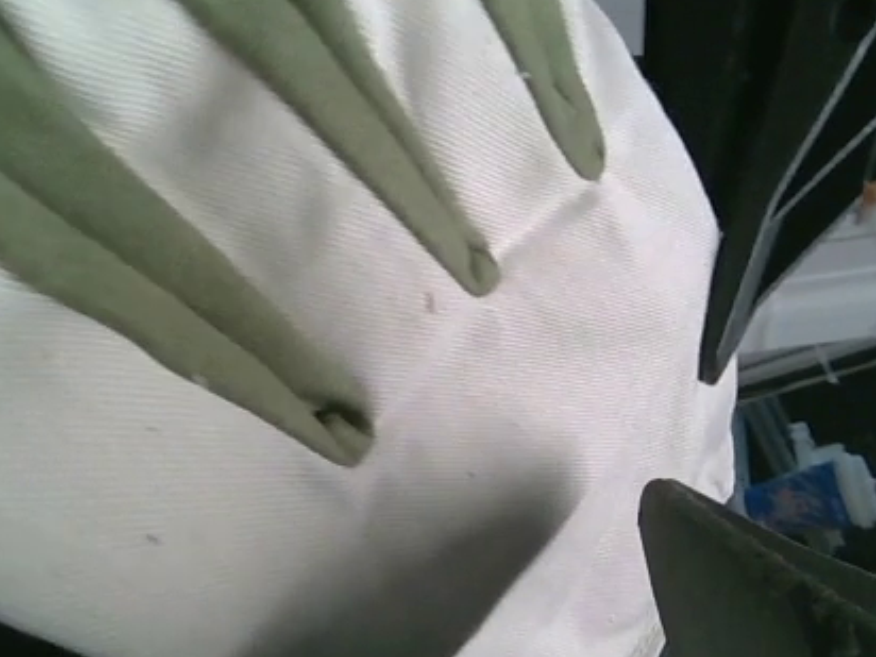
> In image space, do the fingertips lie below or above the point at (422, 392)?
Below.
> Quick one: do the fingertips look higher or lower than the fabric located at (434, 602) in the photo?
Higher.
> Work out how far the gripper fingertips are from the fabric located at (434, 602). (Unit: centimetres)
2.2 cm.
